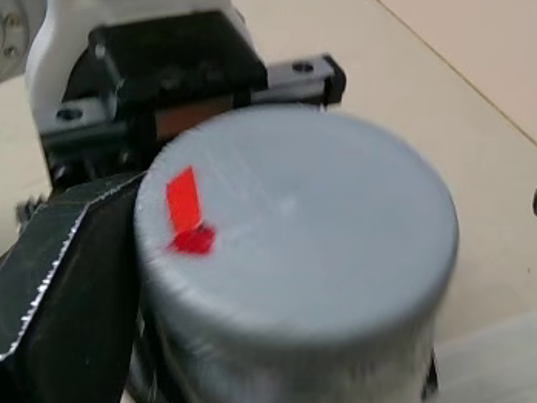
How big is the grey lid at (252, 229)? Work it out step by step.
True size ≈ 4.5 cm
Endpoints: (136, 229), (456, 229)
Size in pixels = 456 - 136 = 320 px
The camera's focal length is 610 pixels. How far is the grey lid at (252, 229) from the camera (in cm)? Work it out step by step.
Distance = focal length * true size / size in pixels = 610 * 4.5 / 320 = 8.6 cm
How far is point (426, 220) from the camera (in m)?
0.09
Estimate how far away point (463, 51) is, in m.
0.48
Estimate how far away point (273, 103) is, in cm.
15.0
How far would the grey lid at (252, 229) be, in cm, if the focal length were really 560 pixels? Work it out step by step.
Distance = focal length * true size / size in pixels = 560 * 4.5 / 320 = 7.9 cm
